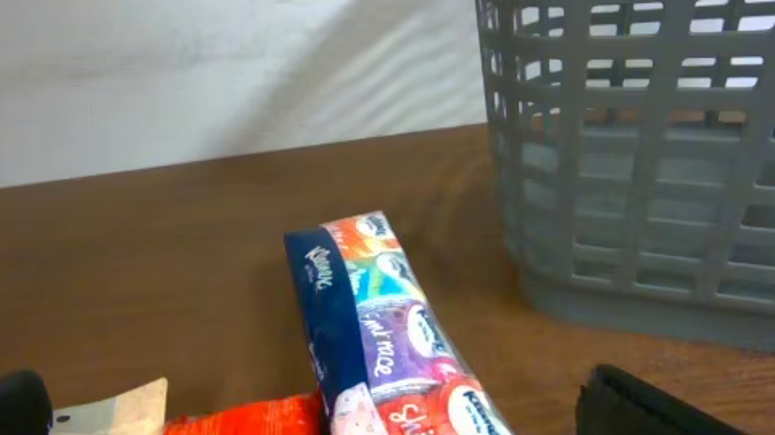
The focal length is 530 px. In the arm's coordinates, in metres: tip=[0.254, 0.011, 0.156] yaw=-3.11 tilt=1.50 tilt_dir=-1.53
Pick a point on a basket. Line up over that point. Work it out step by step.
Basket: at (661, 23)
Spot straight below the gripper: below the picture
Error right in the picture ≈ 0.133 m
Error up in the picture ≈ 0.146 m
Picture right, in the arm's axes = (cos(yaw), sin(yaw)) = (cos(-3.11), sin(-3.11)) = (-1.000, -0.032)
Picture up, in the arm's axes = (-sin(yaw), cos(yaw)) = (0.032, -1.000)
Move = error right × picture right + error up × picture up = 0.133 × (-1.000, -0.032) + 0.146 × (0.032, -1.000) = (-0.128, -0.150) m
New position = tip + move = (0.254, 0.011) + (-0.128, -0.150) = (0.126, -0.139) m
Distance to move = √((-0.128)² + (-0.150)²) = 0.197 m
Already lined up (within 0.02 m)? 0.197 ≥ 0.02, so no
